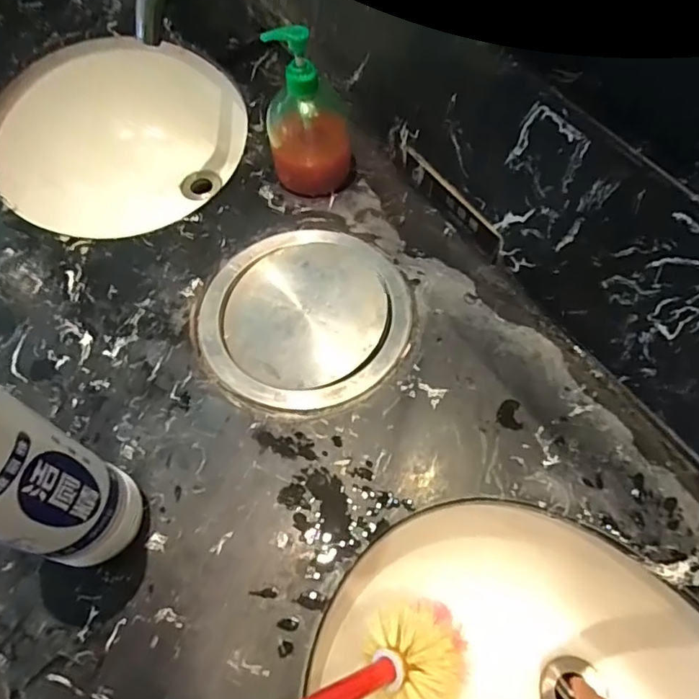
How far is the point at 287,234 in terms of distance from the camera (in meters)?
0.592

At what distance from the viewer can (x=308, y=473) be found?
18.55 inches

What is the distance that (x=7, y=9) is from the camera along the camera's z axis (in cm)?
80.1

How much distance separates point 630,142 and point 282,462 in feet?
1.164

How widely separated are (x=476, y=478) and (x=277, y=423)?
0.580 feet

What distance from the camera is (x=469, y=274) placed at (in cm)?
55.5

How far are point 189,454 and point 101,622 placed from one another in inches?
5.50

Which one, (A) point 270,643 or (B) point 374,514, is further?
(B) point 374,514

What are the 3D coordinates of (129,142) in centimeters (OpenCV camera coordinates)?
(-31.1, -29.3, 78.9)

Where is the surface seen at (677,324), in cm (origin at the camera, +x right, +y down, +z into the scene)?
(23.7, -1.8, 40.1)

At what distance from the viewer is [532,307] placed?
0.535 metres

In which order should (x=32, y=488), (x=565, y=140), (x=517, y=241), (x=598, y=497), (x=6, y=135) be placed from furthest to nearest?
(x=6, y=135) > (x=517, y=241) > (x=598, y=497) > (x=565, y=140) > (x=32, y=488)

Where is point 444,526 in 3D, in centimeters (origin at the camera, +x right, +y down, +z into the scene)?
(8.9, 16.6, 52.2)

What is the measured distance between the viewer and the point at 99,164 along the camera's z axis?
2.508ft

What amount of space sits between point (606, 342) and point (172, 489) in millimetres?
388

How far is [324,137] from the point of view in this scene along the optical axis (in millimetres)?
590

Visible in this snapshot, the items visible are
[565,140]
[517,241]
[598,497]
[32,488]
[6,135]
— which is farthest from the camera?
[6,135]

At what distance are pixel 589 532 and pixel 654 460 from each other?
8.4cm

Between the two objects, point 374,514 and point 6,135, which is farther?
point 6,135

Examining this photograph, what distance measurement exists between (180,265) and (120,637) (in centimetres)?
34.3

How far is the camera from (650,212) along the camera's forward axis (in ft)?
1.223

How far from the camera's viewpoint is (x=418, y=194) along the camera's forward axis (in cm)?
60.9

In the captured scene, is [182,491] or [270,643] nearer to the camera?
[270,643]
